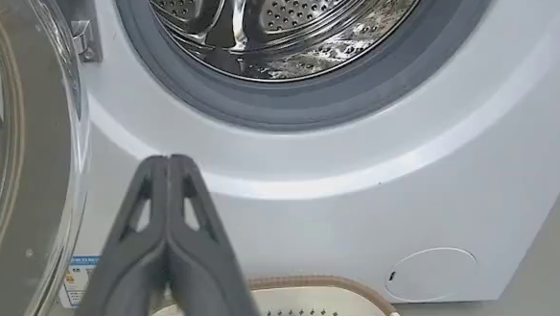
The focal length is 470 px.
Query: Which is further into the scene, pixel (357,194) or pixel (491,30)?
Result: Of pixel (357,194) and pixel (491,30), the one farther from the camera is pixel (357,194).
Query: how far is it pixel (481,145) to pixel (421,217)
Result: The estimated distance from pixel (421,217) to pixel (481,145) is 0.11 m.
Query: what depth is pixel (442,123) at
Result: From where the picture was taken, pixel (442,123) is about 0.53 m away.
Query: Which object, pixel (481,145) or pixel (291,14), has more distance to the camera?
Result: In terms of distance to the camera, between pixel (481,145) and pixel (291,14) the larger belongs to pixel (291,14).
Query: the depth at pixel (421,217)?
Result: The image puts pixel (421,217) at a depth of 0.59 m.
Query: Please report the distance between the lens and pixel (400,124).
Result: Pixel (400,124) has a depth from the camera of 0.53 m.
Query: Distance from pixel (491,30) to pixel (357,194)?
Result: The real-world distance between pixel (357,194) and pixel (491,30) is approximately 0.21 m.
